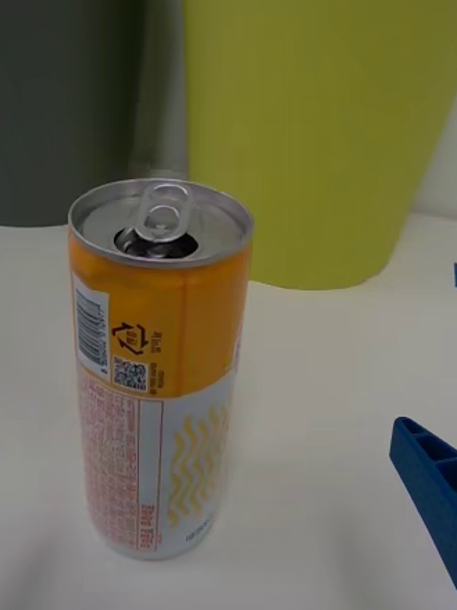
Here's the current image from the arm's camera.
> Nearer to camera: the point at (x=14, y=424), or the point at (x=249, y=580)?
point at (x=249, y=580)
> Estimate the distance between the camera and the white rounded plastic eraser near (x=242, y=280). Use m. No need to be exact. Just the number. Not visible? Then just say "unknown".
unknown
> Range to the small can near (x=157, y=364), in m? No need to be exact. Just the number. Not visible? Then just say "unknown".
0.14
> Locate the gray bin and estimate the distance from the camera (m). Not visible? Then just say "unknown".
(x=21, y=46), 0.33 m
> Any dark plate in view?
no
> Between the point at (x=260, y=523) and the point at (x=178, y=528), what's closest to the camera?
point at (x=178, y=528)
